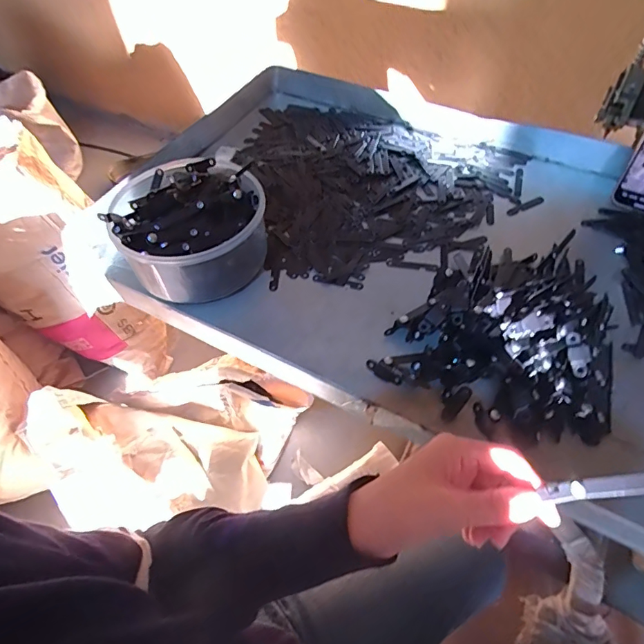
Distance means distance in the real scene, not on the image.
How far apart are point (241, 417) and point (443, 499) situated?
0.880m

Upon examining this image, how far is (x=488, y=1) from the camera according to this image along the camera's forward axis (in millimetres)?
1139

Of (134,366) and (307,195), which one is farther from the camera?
(134,366)

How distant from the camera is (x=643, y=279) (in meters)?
0.444

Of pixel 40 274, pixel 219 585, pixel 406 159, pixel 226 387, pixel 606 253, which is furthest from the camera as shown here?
pixel 40 274

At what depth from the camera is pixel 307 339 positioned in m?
0.417

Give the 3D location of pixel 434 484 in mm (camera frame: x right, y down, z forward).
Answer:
(62, 90, 252)

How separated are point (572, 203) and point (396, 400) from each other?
0.328 m

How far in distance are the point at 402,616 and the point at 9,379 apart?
0.974m

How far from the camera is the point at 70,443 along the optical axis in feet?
3.030

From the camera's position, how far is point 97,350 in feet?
4.223

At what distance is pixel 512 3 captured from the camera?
3.661 ft

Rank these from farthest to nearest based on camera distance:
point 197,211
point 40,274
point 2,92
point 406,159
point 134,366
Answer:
point 2,92 → point 134,366 → point 40,274 → point 406,159 → point 197,211

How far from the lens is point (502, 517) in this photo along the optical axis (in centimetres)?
25.3

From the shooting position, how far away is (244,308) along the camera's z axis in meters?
0.446

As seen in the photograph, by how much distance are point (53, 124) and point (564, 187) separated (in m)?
2.083

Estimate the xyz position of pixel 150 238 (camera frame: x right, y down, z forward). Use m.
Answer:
(-0.155, -0.075, 0.408)

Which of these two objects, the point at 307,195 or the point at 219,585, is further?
the point at 307,195

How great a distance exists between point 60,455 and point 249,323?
71.6 cm

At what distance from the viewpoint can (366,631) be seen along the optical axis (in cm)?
47.8

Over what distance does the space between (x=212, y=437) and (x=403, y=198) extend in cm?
76.2

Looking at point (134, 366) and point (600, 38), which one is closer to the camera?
point (600, 38)

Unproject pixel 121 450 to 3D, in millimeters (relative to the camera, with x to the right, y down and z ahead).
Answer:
(-423, 272, 958)
